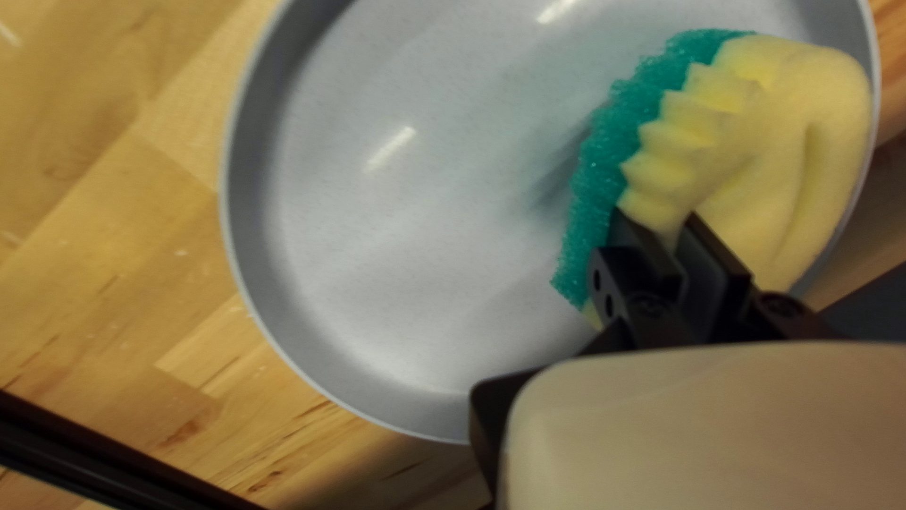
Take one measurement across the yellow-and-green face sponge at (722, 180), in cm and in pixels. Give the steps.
True size ≈ 8.3 cm
Endpoints: (580, 153), (846, 204)
Size in the image = √((846 - 580)² + (204 - 153)²) = 271 px
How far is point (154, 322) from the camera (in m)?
0.22
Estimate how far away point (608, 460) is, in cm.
6.5
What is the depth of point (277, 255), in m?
0.20
